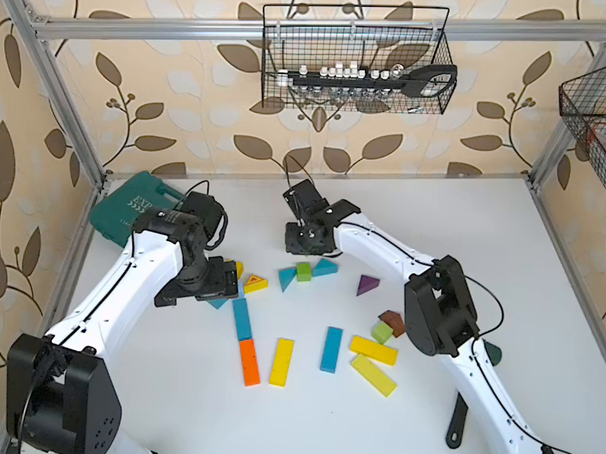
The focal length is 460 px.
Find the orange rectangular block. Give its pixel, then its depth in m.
(249, 365), 0.901 m
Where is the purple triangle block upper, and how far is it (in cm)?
(365, 285), 99.4 cm
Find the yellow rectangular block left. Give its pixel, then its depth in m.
(281, 362), 0.904 m
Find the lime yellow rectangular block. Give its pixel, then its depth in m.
(360, 362), 0.901 m
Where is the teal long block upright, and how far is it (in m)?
(333, 342), 0.932 m
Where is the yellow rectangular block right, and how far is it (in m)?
(360, 345), 0.930 m
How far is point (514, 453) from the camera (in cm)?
65.1
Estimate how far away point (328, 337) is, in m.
0.935
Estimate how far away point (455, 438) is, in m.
0.814
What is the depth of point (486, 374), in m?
0.663
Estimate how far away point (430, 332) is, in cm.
64.8
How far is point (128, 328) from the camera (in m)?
0.503
